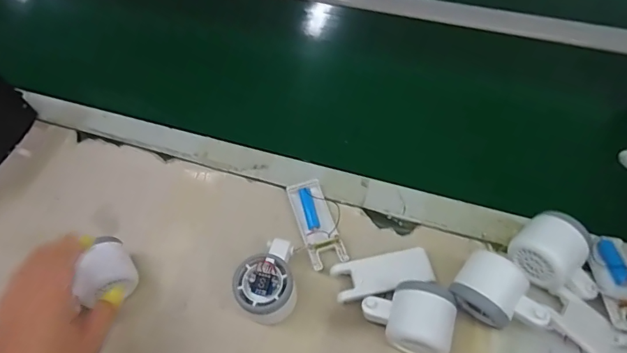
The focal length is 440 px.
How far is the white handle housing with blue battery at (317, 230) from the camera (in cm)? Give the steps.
Endpoints: (290, 186), (322, 270)
True size ~ 10.3 cm
Apparent size = sqrt((322 - 290)**2 + (270 - 186)**2) = 90 px
Distance from the camera = focal length * true size / apparent size = 440 * 10.3 / 90 = 50.4 cm
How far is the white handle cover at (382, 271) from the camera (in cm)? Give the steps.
Endpoints: (337, 297), (434, 273)
True size ~ 10.5 cm
Apparent size = sqrt((434 - 337)**2 + (297 - 273)**2) = 100 px
Distance from the camera = focal length * true size / apparent size = 440 * 10.5 / 100 = 46.2 cm
